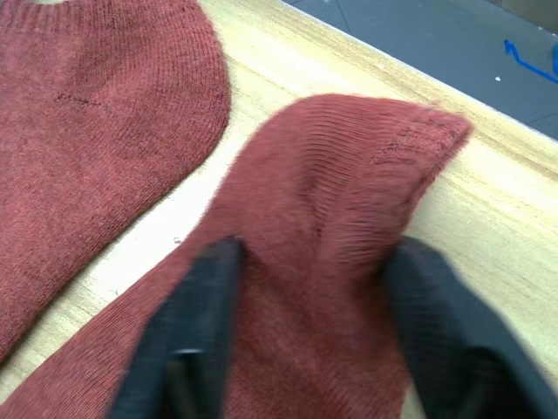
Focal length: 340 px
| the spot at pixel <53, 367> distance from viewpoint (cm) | 9.7 |
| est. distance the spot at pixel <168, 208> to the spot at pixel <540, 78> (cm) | 105.5 |
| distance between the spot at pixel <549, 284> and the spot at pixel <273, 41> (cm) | 12.3 |
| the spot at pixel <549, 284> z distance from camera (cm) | 10.5 |
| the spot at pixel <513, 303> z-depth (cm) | 10.5 |
